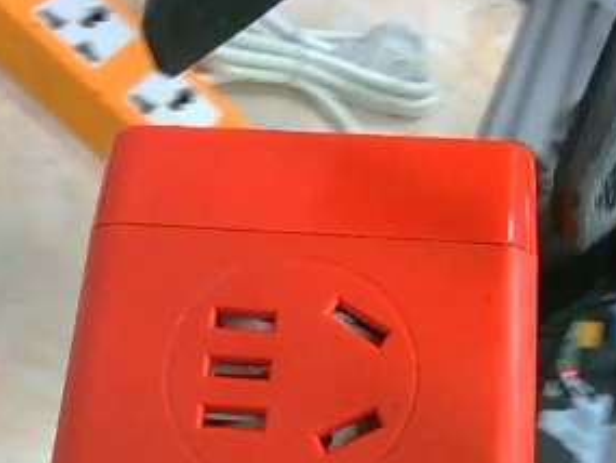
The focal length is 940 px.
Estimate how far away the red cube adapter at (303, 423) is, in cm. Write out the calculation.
True size ≈ 5.7 cm
Opposite edges: (61, 411), (534, 436)
Size in pixels = √((534 - 61)² + (436 - 411)²) = 474 px
Depth = focal length · true size / size in pixels = 940 · 5.7 / 474 = 11.3 cm
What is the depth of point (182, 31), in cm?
18.2
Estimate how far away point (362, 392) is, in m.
0.113
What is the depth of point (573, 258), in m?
0.447
